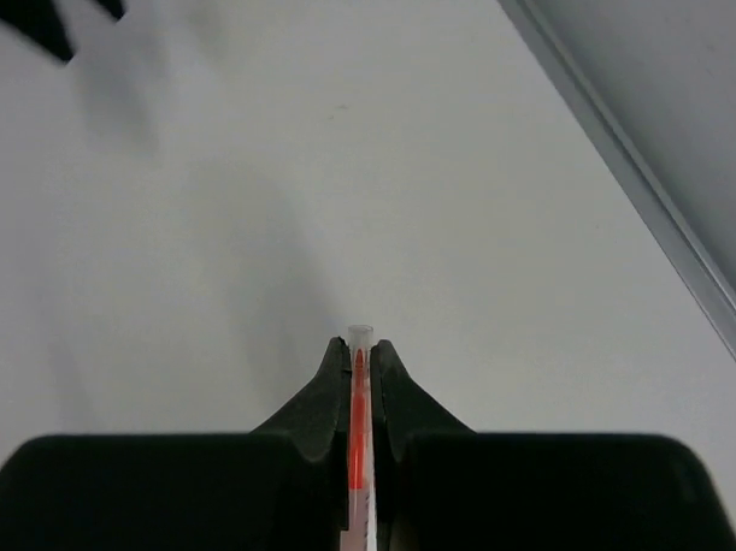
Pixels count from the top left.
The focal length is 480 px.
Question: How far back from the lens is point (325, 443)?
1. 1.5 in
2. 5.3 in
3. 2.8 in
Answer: 3

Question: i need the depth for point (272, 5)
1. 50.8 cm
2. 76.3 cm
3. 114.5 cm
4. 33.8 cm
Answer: 1

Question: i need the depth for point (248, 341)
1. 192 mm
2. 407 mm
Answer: 2

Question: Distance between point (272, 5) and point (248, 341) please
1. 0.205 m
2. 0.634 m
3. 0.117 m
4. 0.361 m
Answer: 4

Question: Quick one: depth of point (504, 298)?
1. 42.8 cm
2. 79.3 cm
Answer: 1

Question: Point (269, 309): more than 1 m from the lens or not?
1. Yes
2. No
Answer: 2

